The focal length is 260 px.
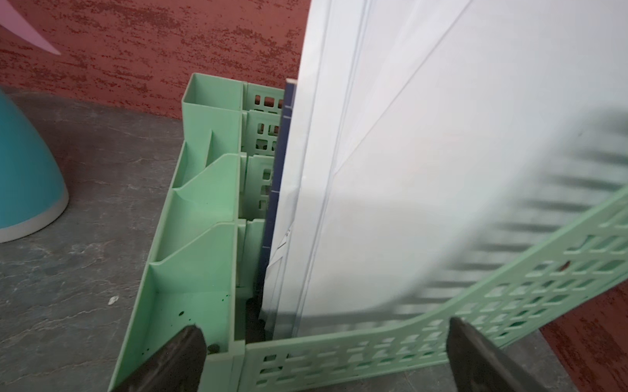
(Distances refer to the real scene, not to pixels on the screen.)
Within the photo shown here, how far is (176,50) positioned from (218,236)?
32.3cm

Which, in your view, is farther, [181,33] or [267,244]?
[181,33]

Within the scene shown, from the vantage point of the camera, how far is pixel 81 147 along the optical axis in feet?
1.072

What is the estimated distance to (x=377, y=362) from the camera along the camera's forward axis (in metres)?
0.204

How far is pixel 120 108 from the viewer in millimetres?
400

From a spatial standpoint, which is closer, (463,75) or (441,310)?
(463,75)

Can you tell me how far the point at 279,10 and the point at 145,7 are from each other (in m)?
0.176

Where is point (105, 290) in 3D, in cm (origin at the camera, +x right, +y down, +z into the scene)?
(-17.2, 7.3, 22.4)

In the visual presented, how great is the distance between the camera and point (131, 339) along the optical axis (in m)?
0.174

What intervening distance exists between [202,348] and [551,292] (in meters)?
0.218

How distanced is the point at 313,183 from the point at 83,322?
0.206 m

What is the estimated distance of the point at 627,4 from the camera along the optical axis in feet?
0.400

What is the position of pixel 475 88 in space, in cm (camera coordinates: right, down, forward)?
(8.4, -5.2, 13.1)

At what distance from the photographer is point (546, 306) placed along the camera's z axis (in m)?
0.194

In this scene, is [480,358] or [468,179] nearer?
[480,358]

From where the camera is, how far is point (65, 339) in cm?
19.5

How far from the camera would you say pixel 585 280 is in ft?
0.555
